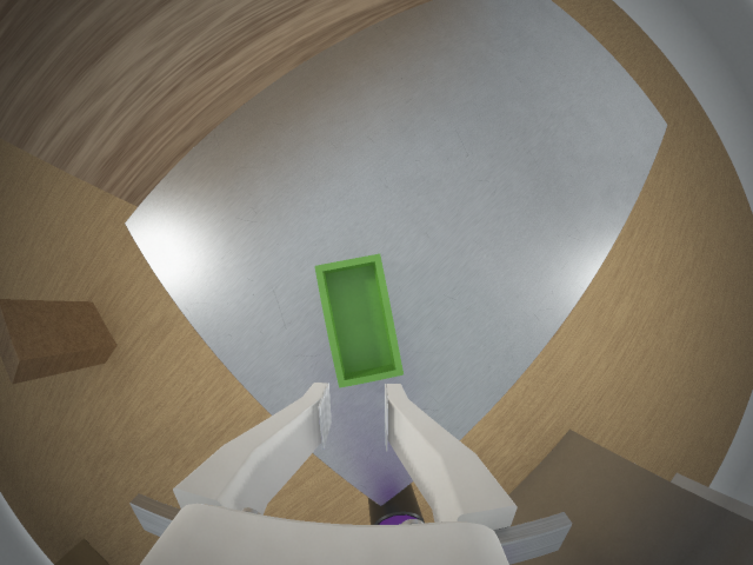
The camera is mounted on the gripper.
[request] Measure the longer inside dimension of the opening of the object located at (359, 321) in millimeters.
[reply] 139
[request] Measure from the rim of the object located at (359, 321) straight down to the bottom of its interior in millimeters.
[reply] 37
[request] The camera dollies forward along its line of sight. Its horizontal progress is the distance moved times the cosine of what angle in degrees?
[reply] 84
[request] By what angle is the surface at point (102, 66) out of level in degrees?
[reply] 90
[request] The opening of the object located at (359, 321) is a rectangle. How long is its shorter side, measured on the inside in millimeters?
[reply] 66
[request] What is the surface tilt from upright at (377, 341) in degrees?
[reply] 90
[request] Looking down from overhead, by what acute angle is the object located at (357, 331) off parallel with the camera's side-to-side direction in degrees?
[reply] 79
